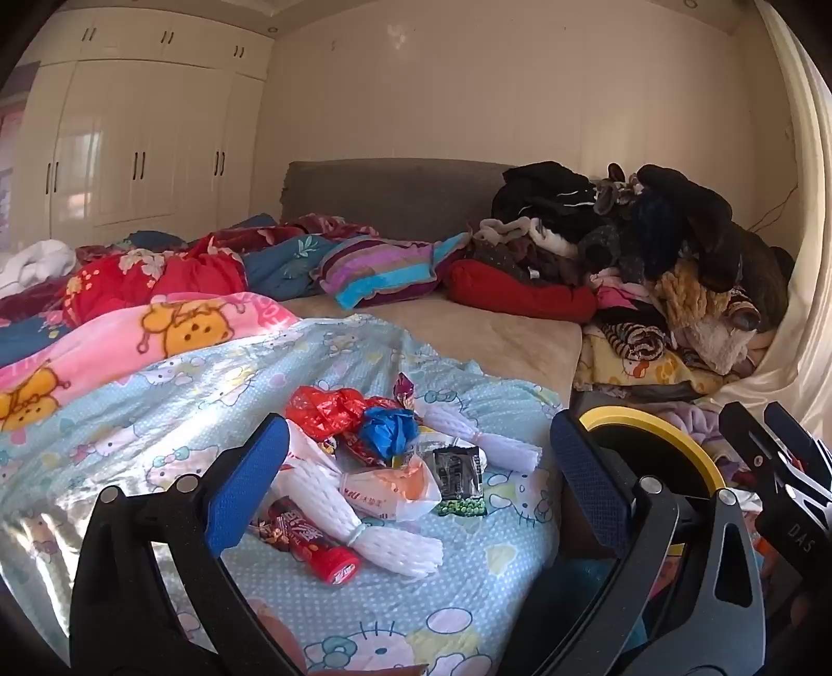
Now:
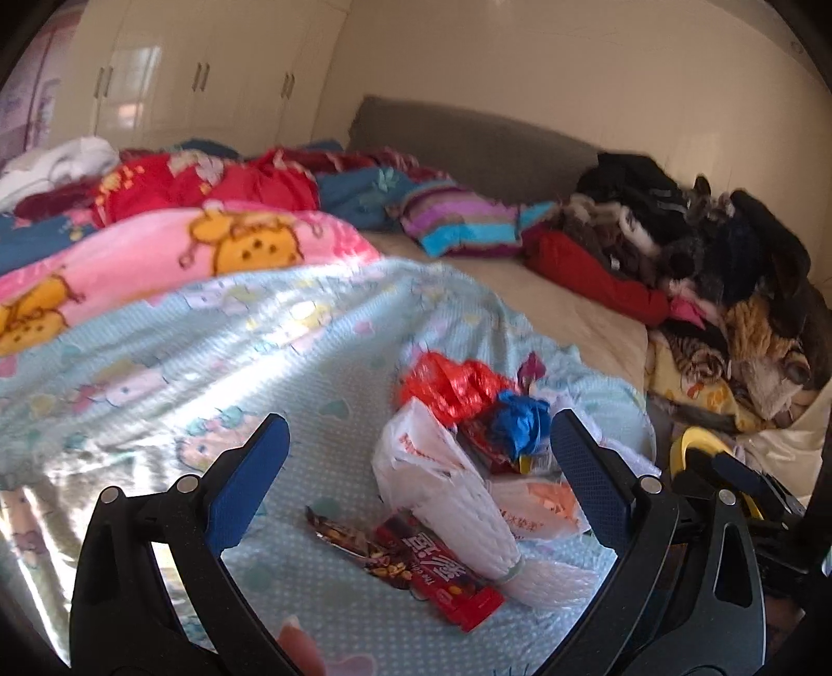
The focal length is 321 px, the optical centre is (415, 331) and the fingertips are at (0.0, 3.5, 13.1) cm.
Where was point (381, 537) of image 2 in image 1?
[270, 515]
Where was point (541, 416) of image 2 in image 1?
[404, 423]
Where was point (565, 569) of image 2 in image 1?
[404, 535]
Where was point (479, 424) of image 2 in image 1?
[354, 436]
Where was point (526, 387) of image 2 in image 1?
[401, 402]
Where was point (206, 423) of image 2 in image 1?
[165, 458]
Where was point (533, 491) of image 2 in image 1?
[379, 477]
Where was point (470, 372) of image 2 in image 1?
[336, 397]
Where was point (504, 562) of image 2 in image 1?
[343, 524]
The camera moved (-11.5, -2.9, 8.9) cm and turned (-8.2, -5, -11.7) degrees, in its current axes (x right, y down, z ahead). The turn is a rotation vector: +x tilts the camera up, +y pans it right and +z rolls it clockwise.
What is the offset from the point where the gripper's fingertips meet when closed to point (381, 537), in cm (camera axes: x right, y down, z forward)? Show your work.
Match in image 1: (270, 515)
Lens distortion: large, but it mostly cancels out here
Corrected for the turn = (270, 515) rotated by (8.2, 5, 11.7) degrees = (284, 427)
Shift in y = 427 - 537 = -110 px
Pixels from centre = 427 - 331 = 96 px
Depth = (focal length · move down - pixels from centre · move ahead) / shift = (321 · (-2.9) - 96 · 8.9) / (-110) = (-930.9 - 854.4) / (-110) = -1785.3 / (-110) = 16.2 cm
Right of the camera ≈ -2.0 cm
Down from the camera ≈ 12.3 cm
From the fingertips = (right, down, depth) - fingertips = (-2.0, 12.3, 16.2) - (0.0, 3.5, 13.1) = (-2.0, 8.8, 3.1) cm
Between the fingers? no
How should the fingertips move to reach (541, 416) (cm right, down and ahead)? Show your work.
Match in image 1: (404, 423)
Lens distortion: too large to triangulate
Estimated depth ≈ 27.8 cm
Right of the camera ≈ 11.8 cm
Down from the camera ≈ 8.0 cm
From the fingertips = (right, down, depth) - fingertips = (11.8, 8.0, 27.8) - (0.0, 3.5, 13.1) = (11.8, 4.5, 14.7) cm
Between the fingers? no
